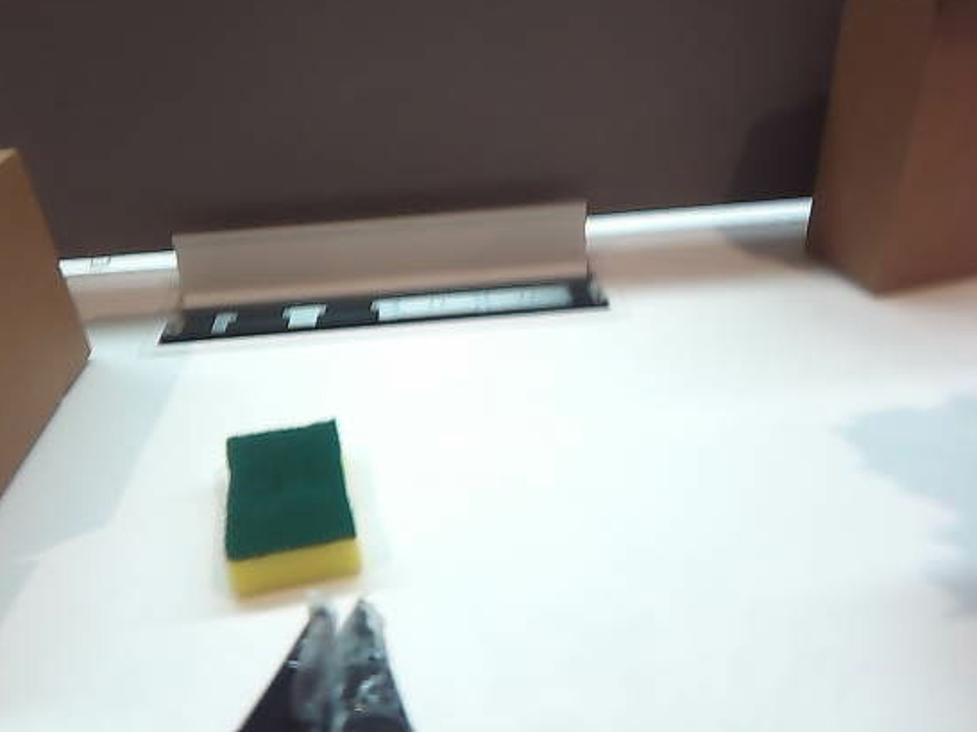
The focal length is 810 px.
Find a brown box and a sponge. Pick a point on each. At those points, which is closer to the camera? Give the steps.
Brown box: at (899, 199), depth ≈ 62.2 cm
Sponge: at (290, 527), depth ≈ 43.8 cm
Comparison: 43.8 < 62.2
Closer: sponge
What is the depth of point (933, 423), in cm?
52.0
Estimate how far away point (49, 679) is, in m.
0.398
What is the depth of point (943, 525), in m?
0.444
